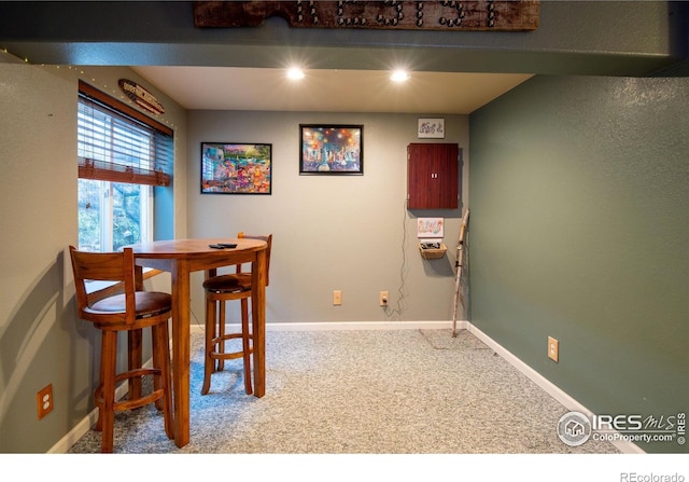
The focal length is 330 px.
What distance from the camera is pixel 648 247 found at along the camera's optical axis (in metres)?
1.57

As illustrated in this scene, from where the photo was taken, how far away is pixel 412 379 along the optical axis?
2.41m

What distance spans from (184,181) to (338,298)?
1.89 meters

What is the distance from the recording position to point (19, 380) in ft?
4.59

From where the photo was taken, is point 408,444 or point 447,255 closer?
point 408,444

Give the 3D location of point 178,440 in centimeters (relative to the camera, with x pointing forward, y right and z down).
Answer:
(167, -83, 100)

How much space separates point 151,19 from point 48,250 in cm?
114

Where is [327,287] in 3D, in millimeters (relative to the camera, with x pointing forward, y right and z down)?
(3414, -170, 473)

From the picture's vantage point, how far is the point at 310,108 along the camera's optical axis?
10.5 ft

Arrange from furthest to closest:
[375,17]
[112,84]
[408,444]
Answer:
[112,84] → [408,444] → [375,17]

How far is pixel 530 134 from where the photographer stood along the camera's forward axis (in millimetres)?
2418

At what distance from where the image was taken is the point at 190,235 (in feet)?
10.8

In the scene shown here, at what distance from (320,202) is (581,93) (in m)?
2.21

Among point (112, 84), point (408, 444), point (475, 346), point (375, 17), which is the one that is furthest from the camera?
point (475, 346)

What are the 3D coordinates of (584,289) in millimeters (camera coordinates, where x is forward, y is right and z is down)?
(1949, 1396, 282)

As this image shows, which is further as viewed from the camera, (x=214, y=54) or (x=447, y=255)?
(x=447, y=255)

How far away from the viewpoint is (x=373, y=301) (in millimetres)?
3449

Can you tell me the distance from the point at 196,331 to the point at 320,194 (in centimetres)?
184

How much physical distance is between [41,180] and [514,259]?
9.78 ft

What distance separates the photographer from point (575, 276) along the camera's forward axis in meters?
2.01

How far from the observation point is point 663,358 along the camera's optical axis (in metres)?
1.51

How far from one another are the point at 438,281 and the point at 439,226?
0.57 metres

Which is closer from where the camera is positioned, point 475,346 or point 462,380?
point 462,380
